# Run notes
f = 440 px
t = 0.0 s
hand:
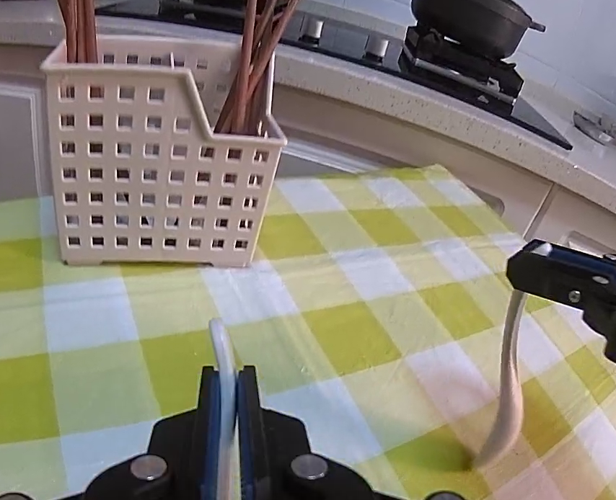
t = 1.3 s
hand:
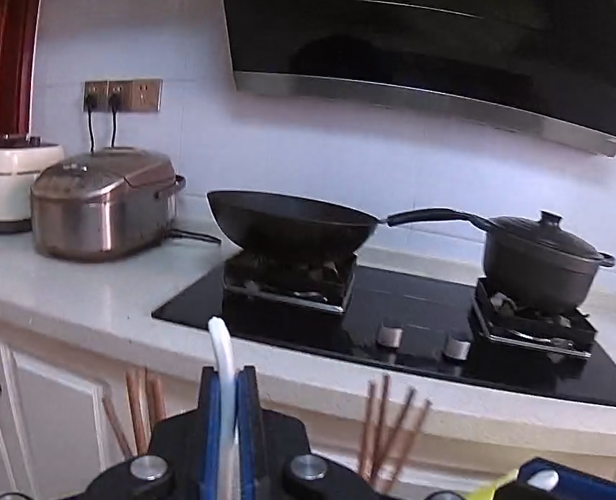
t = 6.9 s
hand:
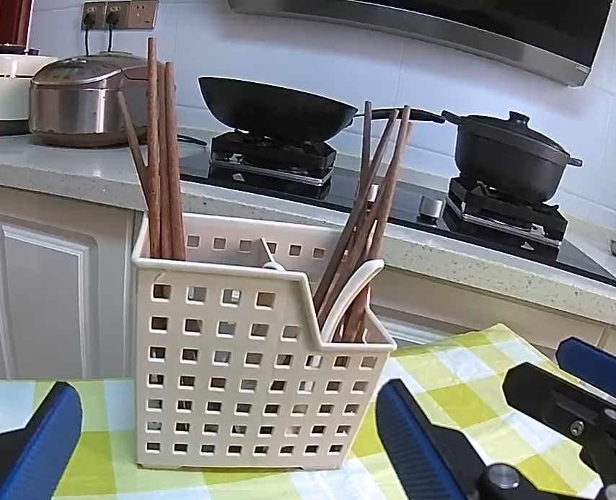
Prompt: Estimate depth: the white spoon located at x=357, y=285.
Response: approx. 27.4 cm

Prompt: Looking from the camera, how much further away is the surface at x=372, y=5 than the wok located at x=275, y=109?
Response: approx. 18.6 cm

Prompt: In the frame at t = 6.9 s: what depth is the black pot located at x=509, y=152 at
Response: approx. 70.7 cm

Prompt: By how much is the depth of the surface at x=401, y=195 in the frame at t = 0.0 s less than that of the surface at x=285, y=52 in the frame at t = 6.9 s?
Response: 56.5 cm

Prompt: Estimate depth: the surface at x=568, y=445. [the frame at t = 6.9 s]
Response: approx. 34.7 cm

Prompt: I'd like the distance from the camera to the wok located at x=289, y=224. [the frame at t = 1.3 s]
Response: approx. 66.9 cm

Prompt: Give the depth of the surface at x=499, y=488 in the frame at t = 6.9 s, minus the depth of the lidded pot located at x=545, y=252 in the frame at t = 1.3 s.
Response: -56.8 cm

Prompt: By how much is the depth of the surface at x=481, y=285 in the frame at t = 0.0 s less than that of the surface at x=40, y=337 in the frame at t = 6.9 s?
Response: 32.3 cm

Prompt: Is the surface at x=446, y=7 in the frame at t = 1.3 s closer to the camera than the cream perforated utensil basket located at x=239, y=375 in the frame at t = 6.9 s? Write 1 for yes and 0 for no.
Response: 0

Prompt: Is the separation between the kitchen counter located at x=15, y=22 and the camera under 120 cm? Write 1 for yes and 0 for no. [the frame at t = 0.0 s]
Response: 1

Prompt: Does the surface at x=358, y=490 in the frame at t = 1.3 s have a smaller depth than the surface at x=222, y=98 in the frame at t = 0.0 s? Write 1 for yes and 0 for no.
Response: 1

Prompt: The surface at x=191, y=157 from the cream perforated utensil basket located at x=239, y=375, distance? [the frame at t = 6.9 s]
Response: approx. 67.5 cm

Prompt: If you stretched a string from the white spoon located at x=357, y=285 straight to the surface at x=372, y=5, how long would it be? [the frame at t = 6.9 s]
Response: approx. 87.0 cm

